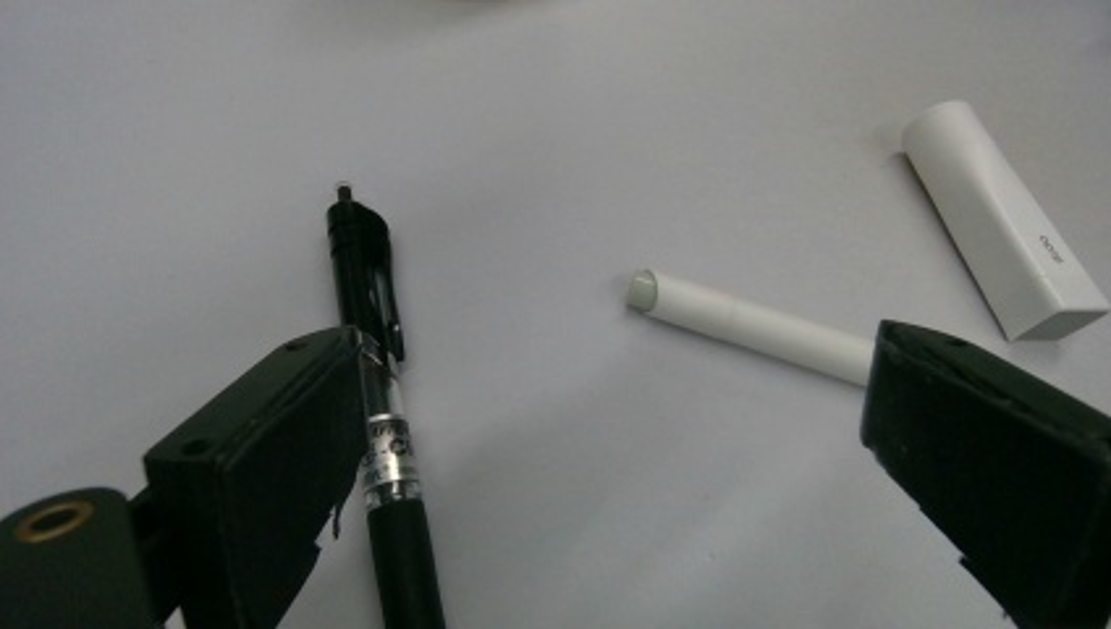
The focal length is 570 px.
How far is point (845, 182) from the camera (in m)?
0.210
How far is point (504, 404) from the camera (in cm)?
14.4
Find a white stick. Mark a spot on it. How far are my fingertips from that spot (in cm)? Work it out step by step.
Where the fingertips would meet: pixel (604, 352), depth ≈ 11.4 cm
White stick: pixel (753, 323), depth ≈ 15.9 cm
Ahead = object depth − fingertip depth = 15.9 − 11.4 = 4.5 cm
Right of the fingertips ≈ 4.6 cm
Down from the fingertips ≈ -0.5 cm
Distance = √(ahead² + right² + down²) = √(4.5² + 4.6² + (-0.5)²) = 6.5 cm
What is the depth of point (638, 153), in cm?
20.3
